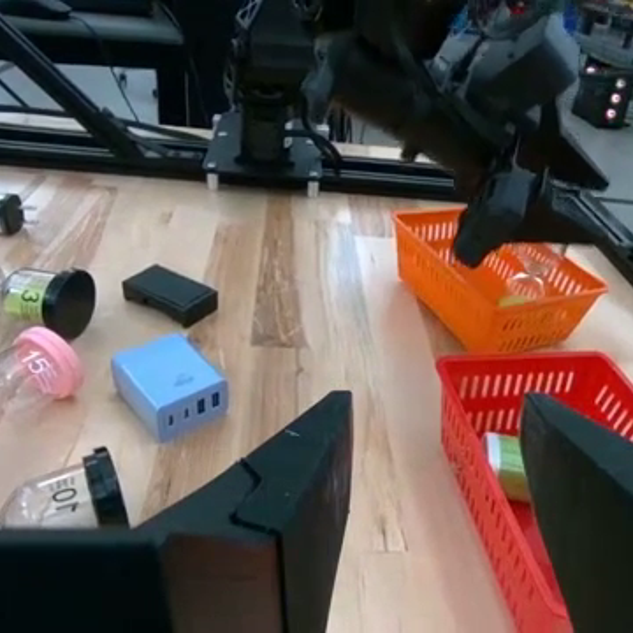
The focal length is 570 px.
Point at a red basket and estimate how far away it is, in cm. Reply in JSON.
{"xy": [486, 380], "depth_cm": 33.6}
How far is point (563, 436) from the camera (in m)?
0.09
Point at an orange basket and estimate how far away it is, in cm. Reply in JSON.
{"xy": [459, 291], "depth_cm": 41.2}
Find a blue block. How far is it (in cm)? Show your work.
Location: (169, 385)
Edges: (128, 405), (210, 364)
Span in pixels = sqrt((210 - 128)^2 + (405 - 364)^2) = 92 px
Real span: about 5.0 cm
Distance = focal length * real span / span in pixels = 570 * 5.0 / 92 = 31.0 cm
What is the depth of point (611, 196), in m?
3.49
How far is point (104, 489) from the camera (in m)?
0.24
